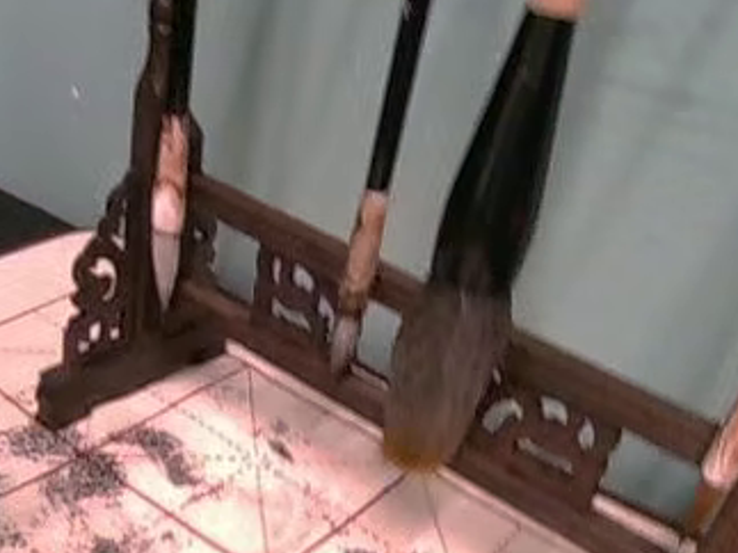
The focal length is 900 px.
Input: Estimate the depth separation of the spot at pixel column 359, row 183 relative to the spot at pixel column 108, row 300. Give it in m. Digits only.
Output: 0.065
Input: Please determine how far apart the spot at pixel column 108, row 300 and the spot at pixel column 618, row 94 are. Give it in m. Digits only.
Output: 0.212
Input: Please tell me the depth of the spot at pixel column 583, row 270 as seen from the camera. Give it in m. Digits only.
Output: 0.383
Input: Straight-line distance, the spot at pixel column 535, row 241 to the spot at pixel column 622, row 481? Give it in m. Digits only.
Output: 0.106
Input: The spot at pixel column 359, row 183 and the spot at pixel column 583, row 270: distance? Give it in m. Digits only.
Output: 0.109
